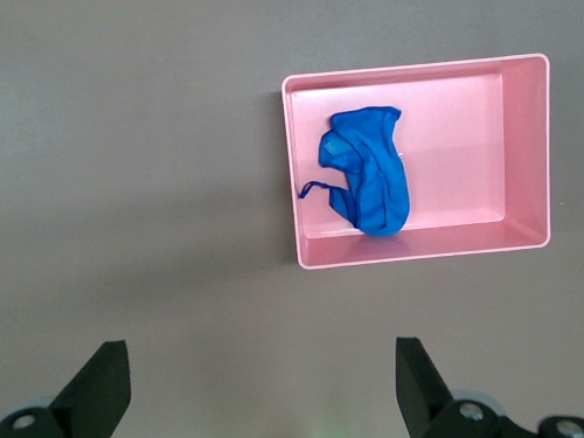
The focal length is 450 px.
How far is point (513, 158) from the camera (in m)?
0.634
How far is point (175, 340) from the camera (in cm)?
69.3
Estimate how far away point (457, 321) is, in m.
0.690
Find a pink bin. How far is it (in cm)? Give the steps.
Position in the image: (472, 127)
Edges: (291, 173), (547, 150)
Size in pixels = √((547 - 291)² + (173 - 150)²) = 257 px
Actual size ≈ 33.6 cm
Distance from the camera = focal length × actual size / size in pixels = 450 × 33.6 / 257 = 58.8 cm
